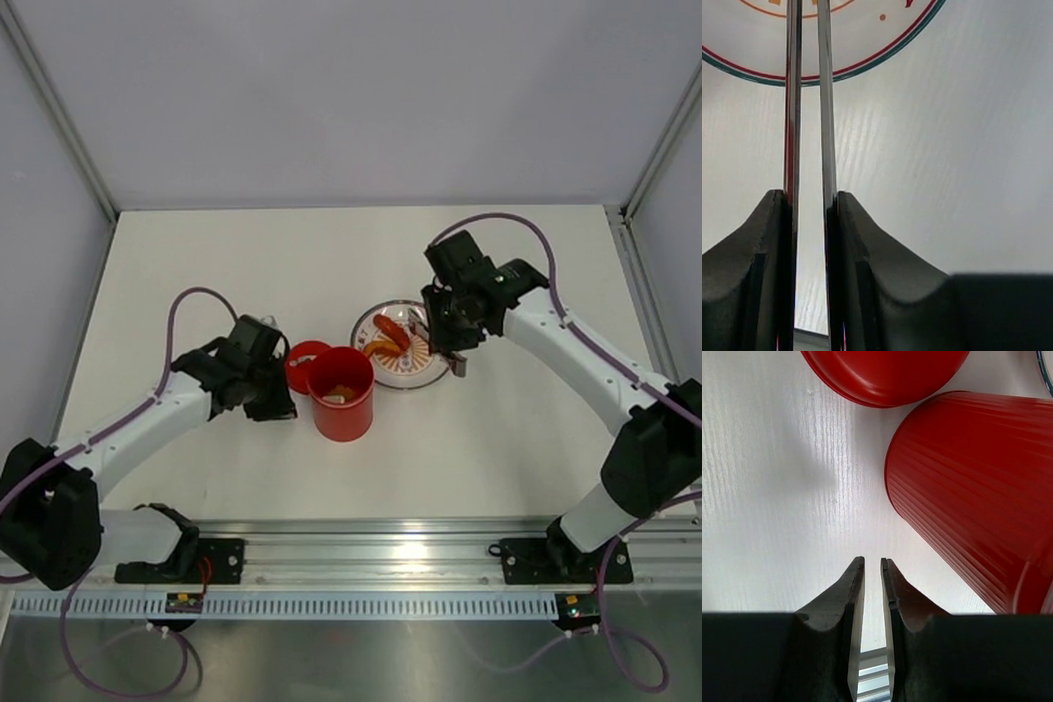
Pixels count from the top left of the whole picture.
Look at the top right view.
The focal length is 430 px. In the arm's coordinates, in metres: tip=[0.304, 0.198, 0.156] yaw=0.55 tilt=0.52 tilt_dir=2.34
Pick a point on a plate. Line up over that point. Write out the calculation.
Plate: at (920, 1)
Spot straight below the gripper: (840, 96)
Offset right in the picture ≈ 0.046 m
Offset up in the picture ≈ 0.061 m
Picture right, in the arm's axes = (cos(yaw), sin(yaw)) = (cos(0.55), sin(0.55)) = (0.853, 0.523)
Picture up, in the arm's axes = (-sin(yaw), cos(yaw)) = (-0.523, 0.853)
Move = offset right * picture right + offset up * picture up = 0.046 * (0.853, 0.523) + 0.061 * (-0.523, 0.853) = (0.007, 0.076) m
Goal = tip + move = (0.304, 0.198) + (0.007, 0.076) = (0.311, 0.274) m
Length of the move = sqrt(0.007^2 + 0.076^2) = 0.076 m
Already lined up (within 0.02 m)? 0.076 >= 0.02, so no
